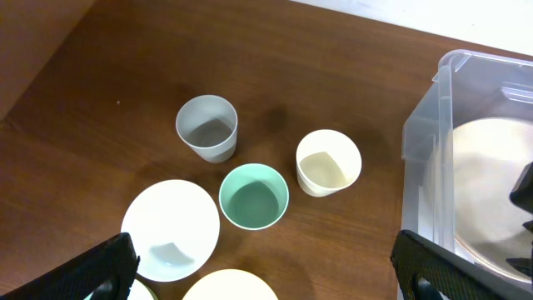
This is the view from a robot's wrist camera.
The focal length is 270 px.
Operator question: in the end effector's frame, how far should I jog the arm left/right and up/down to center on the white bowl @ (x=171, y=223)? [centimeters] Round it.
left: 13 centimeters; down: 18 centimeters
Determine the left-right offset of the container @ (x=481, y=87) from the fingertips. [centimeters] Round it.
right: 27 centimeters
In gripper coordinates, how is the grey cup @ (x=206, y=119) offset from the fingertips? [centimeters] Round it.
left: 9 centimeters; down: 6 centimeters; forward: 30 centimeters
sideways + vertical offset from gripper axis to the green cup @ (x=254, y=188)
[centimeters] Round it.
left: 2 centimeters; down: 14 centimeters
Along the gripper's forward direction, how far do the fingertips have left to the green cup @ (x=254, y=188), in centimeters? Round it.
25 centimeters
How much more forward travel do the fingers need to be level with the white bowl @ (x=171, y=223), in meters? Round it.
0.22 meters
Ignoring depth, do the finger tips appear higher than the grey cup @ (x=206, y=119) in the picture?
no
